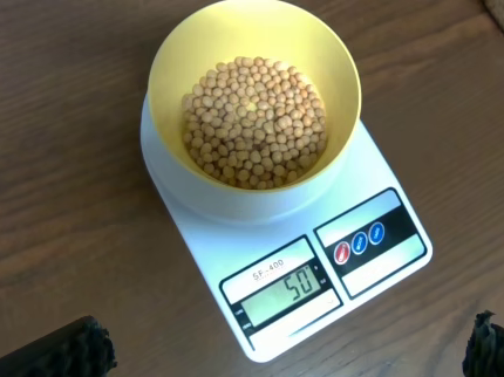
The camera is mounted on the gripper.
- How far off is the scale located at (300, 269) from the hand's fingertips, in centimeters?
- 16.1 cm
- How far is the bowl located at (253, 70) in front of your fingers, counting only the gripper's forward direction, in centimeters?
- 19.7 cm
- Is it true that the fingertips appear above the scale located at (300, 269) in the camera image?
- No
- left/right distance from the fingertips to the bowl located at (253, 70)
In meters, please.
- Left: 0.024 m
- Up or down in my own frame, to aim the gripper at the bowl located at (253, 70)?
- Up
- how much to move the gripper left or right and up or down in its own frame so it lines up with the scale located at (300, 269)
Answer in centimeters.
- Right: 0.7 cm and down: 7.6 cm
